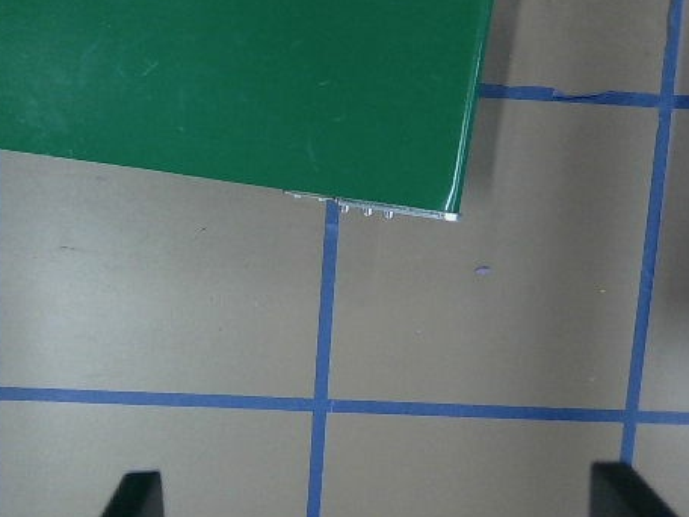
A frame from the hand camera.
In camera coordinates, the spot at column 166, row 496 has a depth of 54 cm.
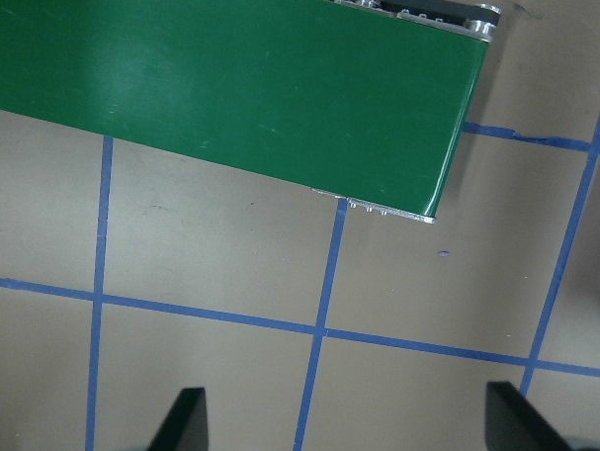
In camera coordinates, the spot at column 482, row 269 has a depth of 48 cm.
